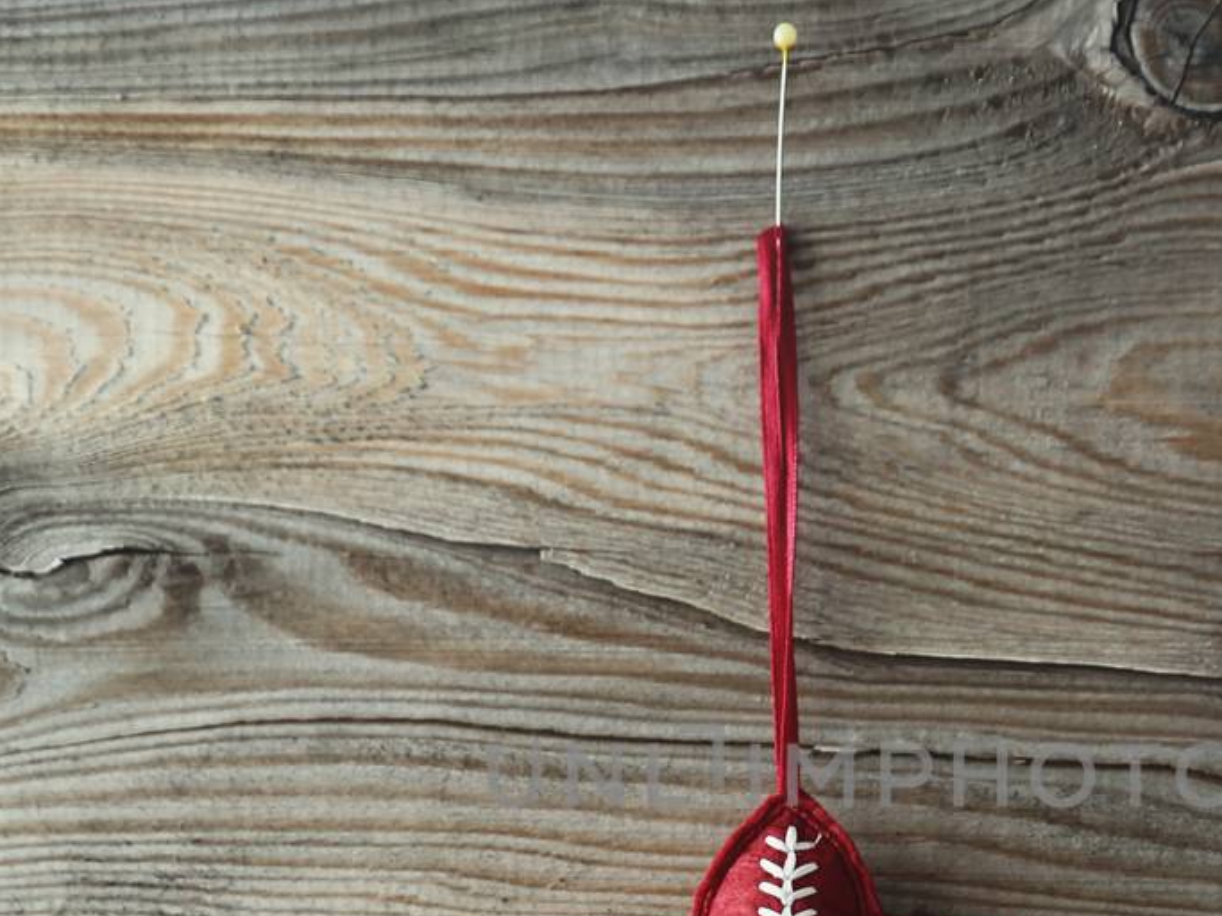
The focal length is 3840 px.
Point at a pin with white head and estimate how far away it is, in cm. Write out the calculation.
Position in the image: (786, 63)
Edge pixels: (777, 226), (786, 22)
Size in pixels = √((786 − 777)² + (226 − 22)²) = 204 px
Real size ≈ 3.5 cm
Distance from the camera = focal length × real size / size in pixels = 3840 × 3.5 / 204 = 65.9 cm
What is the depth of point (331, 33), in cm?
68.2
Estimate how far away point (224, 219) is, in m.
0.683
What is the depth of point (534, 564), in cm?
68.0
